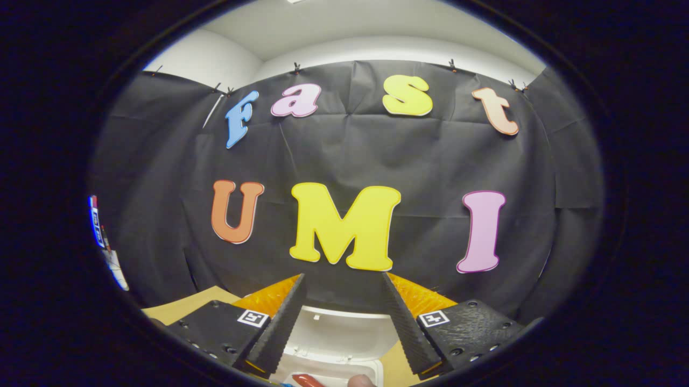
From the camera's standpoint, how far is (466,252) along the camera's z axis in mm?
419

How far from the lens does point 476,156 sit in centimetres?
44.7

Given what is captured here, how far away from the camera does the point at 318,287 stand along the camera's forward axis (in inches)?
21.01

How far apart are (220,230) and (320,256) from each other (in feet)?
1.636

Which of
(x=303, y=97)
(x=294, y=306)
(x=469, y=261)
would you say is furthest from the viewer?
(x=303, y=97)

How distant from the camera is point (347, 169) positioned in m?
0.546

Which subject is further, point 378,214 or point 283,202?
point 283,202

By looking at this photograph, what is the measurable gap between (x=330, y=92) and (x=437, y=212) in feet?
2.208

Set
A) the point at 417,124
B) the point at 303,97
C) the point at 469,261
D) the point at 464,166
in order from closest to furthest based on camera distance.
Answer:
the point at 469,261
the point at 464,166
the point at 417,124
the point at 303,97

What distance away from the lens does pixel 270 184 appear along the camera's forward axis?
603 millimetres

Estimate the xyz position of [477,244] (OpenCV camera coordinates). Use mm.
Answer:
(406, 161, 407)

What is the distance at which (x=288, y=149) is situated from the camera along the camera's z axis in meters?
0.598

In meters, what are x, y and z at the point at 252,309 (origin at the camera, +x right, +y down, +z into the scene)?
(-0.058, 0.076, 0.071)

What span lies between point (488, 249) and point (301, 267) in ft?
2.111

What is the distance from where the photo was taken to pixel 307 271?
54.6 centimetres

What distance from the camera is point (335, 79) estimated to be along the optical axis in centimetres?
59.9

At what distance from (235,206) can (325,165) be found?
44.2 cm

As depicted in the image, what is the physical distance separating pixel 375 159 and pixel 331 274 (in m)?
0.454

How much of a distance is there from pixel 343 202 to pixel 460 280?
1.640 ft

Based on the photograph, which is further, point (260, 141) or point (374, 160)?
point (260, 141)

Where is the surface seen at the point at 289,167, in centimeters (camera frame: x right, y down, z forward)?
(-21.1, -13.0, 59.0)

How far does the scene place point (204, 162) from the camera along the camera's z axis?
684mm

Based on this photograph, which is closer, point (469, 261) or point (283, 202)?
point (469, 261)
